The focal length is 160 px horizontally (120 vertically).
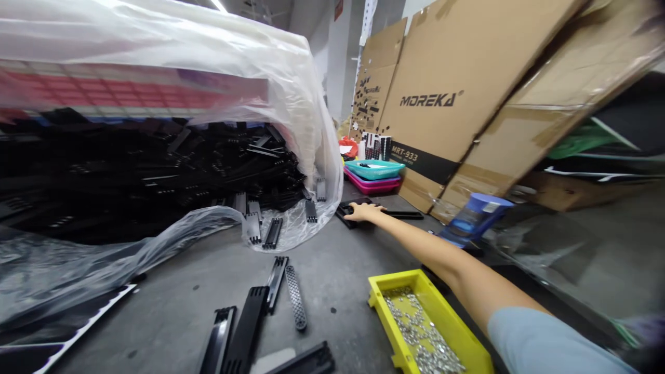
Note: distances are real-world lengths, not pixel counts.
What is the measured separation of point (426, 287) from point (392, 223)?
0.532ft

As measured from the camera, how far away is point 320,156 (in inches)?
27.04

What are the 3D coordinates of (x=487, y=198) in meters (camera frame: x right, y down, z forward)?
(0.362, 0.029, 0.369)

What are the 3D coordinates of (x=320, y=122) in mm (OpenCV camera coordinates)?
(-18, -285, 540)

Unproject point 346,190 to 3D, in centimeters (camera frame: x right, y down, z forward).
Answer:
(9.9, 1.6, 78.9)

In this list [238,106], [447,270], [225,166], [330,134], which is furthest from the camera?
[225,166]

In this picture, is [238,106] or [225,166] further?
[225,166]

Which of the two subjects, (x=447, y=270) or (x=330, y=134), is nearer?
(x=447, y=270)

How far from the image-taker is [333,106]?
6.145ft

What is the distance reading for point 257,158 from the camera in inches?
25.92

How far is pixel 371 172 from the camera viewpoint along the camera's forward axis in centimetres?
66.4

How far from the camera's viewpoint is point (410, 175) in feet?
2.167

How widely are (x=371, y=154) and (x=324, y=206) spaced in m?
0.546

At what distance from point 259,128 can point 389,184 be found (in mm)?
693

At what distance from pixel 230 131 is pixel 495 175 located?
3.119ft

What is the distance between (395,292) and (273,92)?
0.744m

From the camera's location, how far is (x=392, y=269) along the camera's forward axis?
15.98 inches

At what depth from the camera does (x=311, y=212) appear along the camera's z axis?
0.601 metres

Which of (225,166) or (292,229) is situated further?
(225,166)

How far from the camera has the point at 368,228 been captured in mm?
545

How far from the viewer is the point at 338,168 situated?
552mm

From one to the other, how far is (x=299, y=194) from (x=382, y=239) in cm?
37.7

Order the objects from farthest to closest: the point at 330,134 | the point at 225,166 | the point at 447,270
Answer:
the point at 225,166 → the point at 330,134 → the point at 447,270
